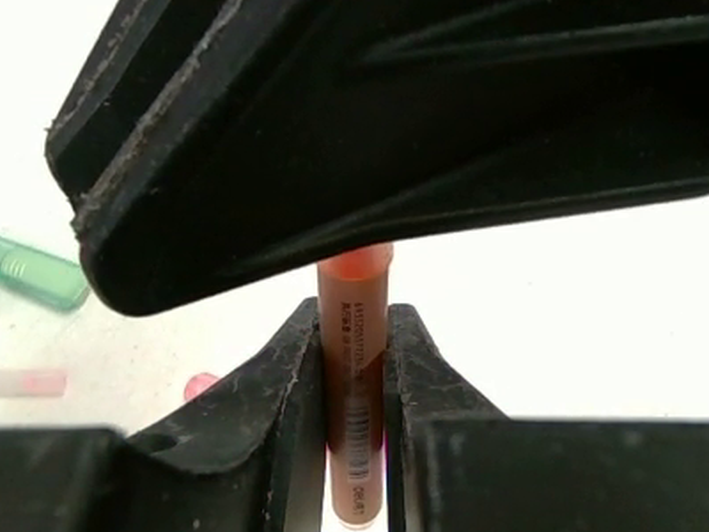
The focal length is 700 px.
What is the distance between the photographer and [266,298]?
0.44 metres

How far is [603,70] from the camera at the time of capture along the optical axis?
0.08 meters

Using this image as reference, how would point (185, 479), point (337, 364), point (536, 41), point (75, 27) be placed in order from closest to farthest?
point (185, 479) → point (536, 41) → point (337, 364) → point (75, 27)

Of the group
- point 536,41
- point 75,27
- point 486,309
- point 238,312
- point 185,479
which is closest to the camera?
point 185,479

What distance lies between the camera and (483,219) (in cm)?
9.2

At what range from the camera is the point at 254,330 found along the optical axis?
0.43 m

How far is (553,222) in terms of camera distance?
0.50 meters

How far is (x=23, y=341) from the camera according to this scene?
1.318 feet

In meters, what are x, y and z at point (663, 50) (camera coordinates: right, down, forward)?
(0.037, -0.026, 0.081)

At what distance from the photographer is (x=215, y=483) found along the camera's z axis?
5.0 cm

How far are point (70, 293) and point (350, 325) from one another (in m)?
0.34

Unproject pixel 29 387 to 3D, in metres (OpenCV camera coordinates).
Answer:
(-0.178, 0.066, 0.390)

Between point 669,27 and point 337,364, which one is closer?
point 669,27

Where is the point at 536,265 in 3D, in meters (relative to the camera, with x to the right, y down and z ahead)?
(0.127, -0.001, 0.481)

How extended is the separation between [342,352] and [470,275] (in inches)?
14.23

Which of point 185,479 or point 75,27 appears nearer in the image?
point 185,479

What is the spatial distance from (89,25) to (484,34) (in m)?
0.52

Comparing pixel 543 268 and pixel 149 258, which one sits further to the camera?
pixel 543 268

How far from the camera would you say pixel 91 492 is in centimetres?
3.8

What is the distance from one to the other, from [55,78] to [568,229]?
1.247 ft

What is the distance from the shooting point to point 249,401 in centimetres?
9.1

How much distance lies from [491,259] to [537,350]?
6.9 cm

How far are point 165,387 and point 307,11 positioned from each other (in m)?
0.37
